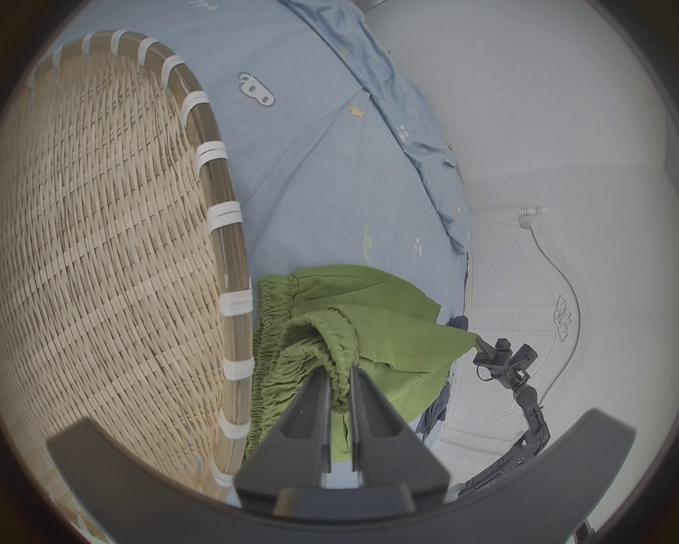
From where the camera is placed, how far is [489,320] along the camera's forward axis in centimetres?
78.4

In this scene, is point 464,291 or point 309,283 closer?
point 309,283

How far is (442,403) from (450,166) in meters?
0.877

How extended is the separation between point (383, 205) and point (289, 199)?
0.593 ft

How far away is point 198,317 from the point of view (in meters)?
0.089

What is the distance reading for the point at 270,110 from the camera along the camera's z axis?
0.147m

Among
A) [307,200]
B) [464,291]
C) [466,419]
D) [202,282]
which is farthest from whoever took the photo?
[464,291]

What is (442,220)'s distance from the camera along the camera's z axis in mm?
609

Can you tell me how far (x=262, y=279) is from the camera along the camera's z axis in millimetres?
141

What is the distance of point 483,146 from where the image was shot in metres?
1.001

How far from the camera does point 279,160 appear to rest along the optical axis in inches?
6.20

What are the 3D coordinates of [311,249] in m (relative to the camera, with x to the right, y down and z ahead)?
(-0.028, -0.023, 0.184)

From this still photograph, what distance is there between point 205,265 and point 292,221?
0.314 ft

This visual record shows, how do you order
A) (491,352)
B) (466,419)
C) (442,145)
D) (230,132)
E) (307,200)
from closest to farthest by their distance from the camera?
(230,132) < (307,200) < (491,352) < (442,145) < (466,419)

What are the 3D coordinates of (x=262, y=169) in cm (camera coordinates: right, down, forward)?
(-6.9, -9.3, 14.5)

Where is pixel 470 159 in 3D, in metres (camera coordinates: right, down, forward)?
(1.073, -0.920, 1.147)

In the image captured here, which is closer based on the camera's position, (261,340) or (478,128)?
(261,340)

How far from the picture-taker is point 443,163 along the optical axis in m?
0.487

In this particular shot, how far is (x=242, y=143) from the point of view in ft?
0.426

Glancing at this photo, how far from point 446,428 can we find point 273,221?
1.135m

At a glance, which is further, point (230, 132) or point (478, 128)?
point (478, 128)

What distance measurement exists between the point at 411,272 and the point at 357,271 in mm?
194

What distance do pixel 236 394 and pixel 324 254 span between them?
0.157m
